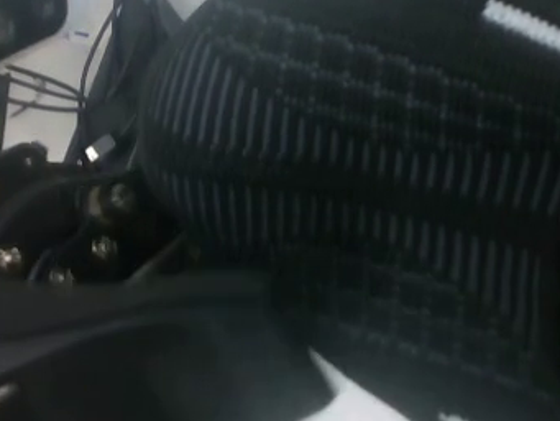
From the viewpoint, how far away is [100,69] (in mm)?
876

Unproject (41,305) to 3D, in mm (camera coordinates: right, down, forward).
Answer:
(-38, 15, 158)

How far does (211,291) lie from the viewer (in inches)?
5.74

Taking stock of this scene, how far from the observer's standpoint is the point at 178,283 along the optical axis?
149 mm

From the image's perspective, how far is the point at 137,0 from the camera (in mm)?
855

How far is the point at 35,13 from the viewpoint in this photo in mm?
244

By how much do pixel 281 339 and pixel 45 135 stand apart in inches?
37.08

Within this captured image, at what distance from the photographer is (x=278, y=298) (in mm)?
144

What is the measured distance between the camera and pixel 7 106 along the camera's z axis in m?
1.150

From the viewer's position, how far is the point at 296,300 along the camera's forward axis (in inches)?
5.64

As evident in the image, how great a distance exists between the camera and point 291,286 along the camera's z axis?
0.143m

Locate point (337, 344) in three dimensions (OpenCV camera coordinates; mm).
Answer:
(8, 19, 141)

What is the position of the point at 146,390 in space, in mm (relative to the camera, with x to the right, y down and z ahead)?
(-21, 28, 157)

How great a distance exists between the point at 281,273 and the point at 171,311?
0.72 inches
